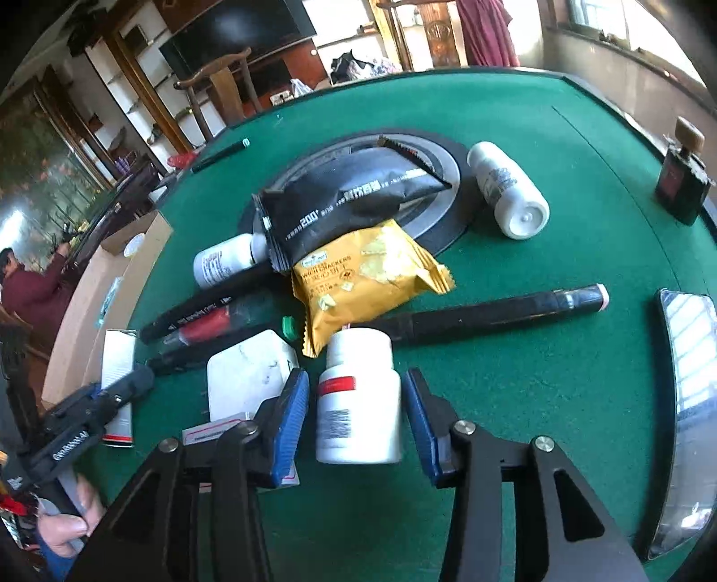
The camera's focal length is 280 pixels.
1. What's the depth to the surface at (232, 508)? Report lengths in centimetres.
Depth: 4.6 cm.
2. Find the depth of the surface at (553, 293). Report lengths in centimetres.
Approximately 11.9 cm.
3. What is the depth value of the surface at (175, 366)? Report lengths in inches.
Its depth is about 6.6 in.
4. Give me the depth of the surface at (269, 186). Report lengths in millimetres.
About 280 mm from the camera.
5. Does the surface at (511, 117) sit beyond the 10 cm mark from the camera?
yes
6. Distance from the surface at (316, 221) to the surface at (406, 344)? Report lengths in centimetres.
They're about 8.7 cm apart.
